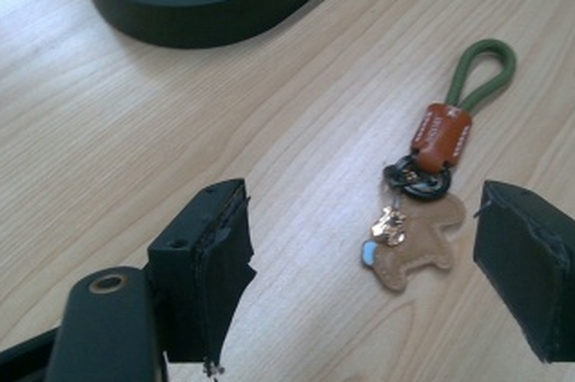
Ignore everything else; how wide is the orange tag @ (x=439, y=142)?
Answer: 2.5 centimetres
